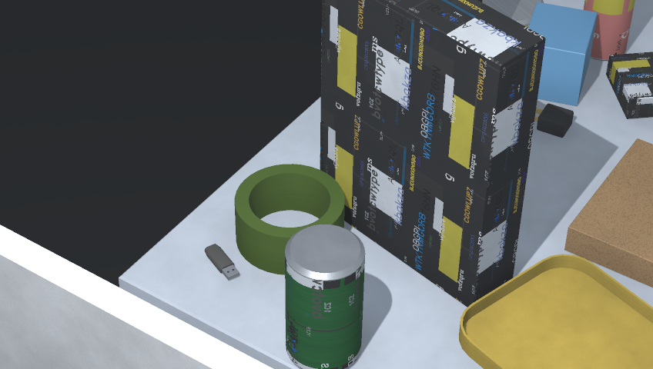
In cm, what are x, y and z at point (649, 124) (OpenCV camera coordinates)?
(33.7, -6.3, 151.5)

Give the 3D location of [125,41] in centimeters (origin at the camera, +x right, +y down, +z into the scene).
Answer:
(-37.9, -27.0, 273.6)

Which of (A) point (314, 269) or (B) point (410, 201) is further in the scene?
(B) point (410, 201)

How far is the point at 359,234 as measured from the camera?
138.4 cm

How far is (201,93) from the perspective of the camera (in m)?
2.618

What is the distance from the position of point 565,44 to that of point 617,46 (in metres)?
0.107

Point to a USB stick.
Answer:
[222, 261]

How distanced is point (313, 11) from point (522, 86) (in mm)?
1679

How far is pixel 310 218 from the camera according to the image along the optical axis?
140.0 cm

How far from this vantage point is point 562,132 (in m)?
1.489

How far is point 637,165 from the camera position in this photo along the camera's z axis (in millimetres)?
1417

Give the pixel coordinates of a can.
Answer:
[324, 297]

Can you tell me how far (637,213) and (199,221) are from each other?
41.5 cm

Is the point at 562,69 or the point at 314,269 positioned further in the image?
the point at 562,69

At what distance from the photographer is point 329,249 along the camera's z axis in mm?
1192

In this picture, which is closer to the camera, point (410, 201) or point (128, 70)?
point (410, 201)

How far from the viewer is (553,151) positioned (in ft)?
4.858

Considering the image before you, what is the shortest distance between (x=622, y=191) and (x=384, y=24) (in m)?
0.326

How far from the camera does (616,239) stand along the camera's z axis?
133.8 cm
